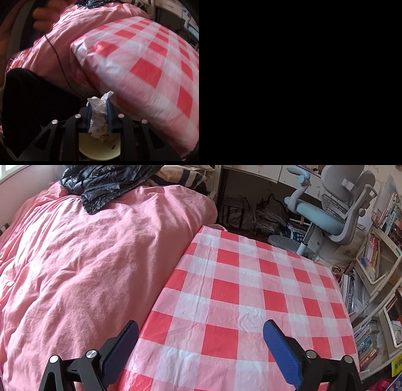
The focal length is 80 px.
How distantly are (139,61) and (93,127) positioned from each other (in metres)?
0.15

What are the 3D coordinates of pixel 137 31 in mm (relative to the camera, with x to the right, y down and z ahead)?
(137, -185, 202)

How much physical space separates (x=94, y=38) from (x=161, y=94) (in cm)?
21.7

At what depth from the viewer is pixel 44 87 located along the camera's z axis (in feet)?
0.74

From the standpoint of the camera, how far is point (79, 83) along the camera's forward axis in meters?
0.28

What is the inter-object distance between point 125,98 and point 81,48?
0.539 feet

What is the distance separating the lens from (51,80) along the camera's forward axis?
0.819ft

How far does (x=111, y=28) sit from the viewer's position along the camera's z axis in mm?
232

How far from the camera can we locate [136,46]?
16.3 centimetres

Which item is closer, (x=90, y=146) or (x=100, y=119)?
(x=100, y=119)

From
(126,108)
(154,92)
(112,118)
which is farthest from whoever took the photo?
(126,108)

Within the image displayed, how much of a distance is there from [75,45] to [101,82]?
13.5 centimetres

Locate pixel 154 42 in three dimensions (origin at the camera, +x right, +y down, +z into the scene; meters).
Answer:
(0.168, -0.124, 0.164)

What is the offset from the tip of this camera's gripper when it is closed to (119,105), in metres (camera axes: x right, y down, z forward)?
(0.047, 0.016, 0.045)

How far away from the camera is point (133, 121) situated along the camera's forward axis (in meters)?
0.07

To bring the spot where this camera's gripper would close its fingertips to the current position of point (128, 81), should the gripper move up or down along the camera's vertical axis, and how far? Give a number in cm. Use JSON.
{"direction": "up", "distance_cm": 4.0}

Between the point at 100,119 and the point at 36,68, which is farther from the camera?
the point at 36,68

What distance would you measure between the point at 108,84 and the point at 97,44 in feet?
0.36

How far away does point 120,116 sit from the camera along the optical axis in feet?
0.24

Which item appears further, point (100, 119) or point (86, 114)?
point (100, 119)

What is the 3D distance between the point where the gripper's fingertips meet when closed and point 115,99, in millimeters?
55

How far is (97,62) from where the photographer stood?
0.15 m

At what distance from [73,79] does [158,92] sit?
283mm

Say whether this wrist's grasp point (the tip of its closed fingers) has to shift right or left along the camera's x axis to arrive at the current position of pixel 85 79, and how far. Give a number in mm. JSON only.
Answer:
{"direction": "left", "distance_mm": 55}

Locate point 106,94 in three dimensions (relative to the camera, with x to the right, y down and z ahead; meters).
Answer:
(0.011, 0.019, 0.130)

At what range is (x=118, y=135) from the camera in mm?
370

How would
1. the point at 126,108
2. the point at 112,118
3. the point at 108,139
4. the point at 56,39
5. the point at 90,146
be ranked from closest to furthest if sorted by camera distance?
the point at 112,118
the point at 126,108
the point at 56,39
the point at 90,146
the point at 108,139
